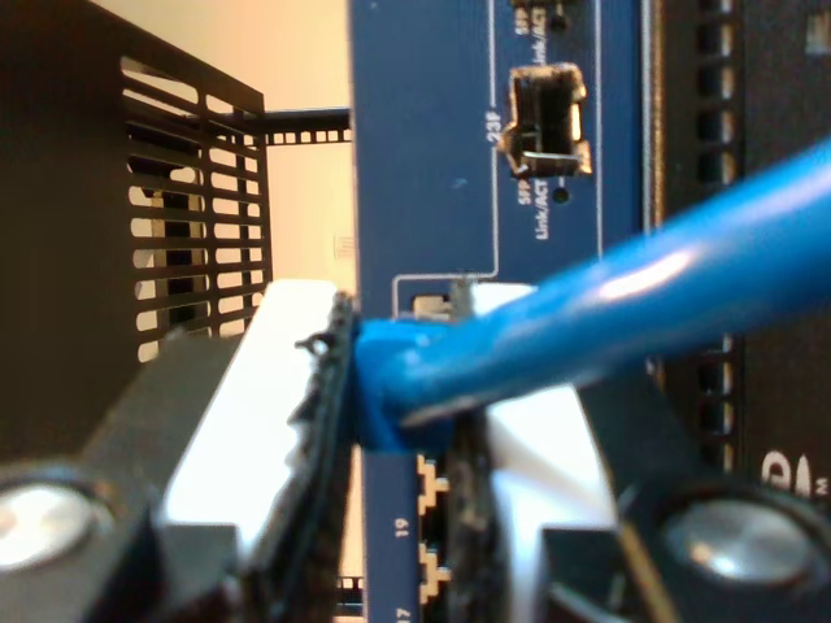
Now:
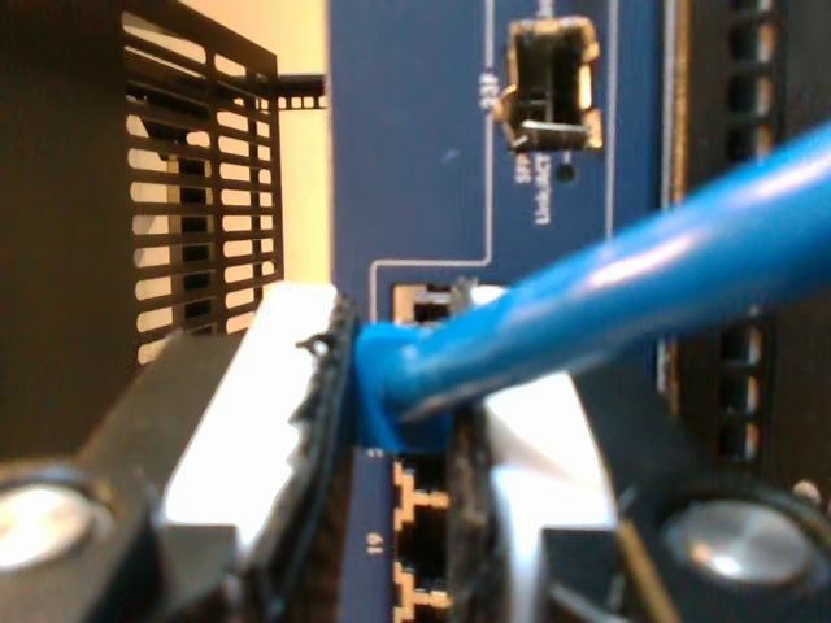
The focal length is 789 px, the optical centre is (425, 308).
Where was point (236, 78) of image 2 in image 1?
[225, 116]
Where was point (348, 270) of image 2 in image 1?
[371, 285]
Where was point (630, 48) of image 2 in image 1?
[613, 88]
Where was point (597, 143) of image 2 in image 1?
[587, 169]
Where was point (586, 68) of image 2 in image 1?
[575, 105]
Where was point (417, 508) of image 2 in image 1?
[438, 494]
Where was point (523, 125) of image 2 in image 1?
[524, 155]
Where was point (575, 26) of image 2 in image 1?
[566, 71]
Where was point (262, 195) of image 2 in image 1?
[251, 228]
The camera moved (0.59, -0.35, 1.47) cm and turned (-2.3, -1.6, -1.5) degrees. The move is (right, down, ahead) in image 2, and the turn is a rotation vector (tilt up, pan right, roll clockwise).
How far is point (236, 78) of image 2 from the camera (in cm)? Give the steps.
Same point in image 1: (225, 116)
Lens distortion: small
Corrected for the turn = (225, 116) rotated by (2.3, 1.6, 1.5) degrees = (252, 79)
Shift in x = 252 − 236 = 16 px
Pixels from centre = 252 − 425 = -173 px
Depth = (focal length × move right − pixels from centre × move ahead) ÷ shift = (789 × 0.59 − (-173) × 1.47) ÷ 16 = (465.51 − (-254.31)) ÷ 16 = 719.82 ÷ 16 = 45.0 cm
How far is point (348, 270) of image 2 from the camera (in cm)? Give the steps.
Same point in image 1: (371, 285)
Lens distortion: small
Corrected for the turn = (371, 285) rotated by (2.3, 1.6, 1.5) degrees = (394, 252)
Shift in x = 394 − 348 = 46 px
Pixels from centre = 394 − 425 = -31 px
Depth = (focal length × move right − pixels from centre × move ahead) ÷ shift = (789 × 0.59 − (-31) × 1.47) ÷ 46 = (465.51 − (-45.57)) ÷ 46 = 511.08 ÷ 46 = 11.1 cm
